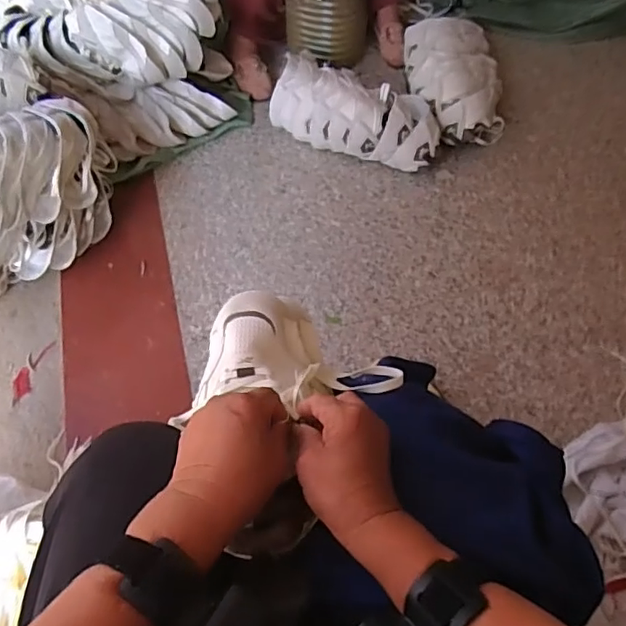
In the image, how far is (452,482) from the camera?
423 millimetres

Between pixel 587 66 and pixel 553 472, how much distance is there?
1231 millimetres

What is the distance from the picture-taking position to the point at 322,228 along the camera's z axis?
114.6 centimetres

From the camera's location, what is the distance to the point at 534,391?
0.943m

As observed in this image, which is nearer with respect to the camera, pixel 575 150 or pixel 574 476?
pixel 574 476

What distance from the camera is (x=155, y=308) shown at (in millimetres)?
1048

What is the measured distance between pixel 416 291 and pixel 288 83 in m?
0.532

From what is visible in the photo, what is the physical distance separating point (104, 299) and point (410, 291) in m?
0.584

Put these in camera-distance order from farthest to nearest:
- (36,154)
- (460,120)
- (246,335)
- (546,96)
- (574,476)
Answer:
(546,96) > (460,120) > (36,154) > (574,476) > (246,335)

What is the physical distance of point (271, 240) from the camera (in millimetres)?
1128

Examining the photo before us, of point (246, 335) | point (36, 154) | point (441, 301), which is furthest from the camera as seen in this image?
point (441, 301)

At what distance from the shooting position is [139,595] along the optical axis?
29.8 cm

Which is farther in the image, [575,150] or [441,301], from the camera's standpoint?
[575,150]

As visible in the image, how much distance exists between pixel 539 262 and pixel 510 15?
2.818ft

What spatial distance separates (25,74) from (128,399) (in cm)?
58.5

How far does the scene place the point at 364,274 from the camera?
1078 mm

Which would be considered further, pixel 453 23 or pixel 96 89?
pixel 453 23

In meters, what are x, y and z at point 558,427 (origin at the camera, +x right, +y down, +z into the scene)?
(0.404, 0.189, 0.915)

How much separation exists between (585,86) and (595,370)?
2.512 feet

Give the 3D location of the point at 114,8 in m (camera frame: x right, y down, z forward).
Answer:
(-0.388, -0.595, 1.083)

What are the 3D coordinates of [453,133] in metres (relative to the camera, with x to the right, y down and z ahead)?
(0.303, -0.386, 1.198)

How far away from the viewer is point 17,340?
103.6 centimetres

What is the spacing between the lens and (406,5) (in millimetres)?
1550
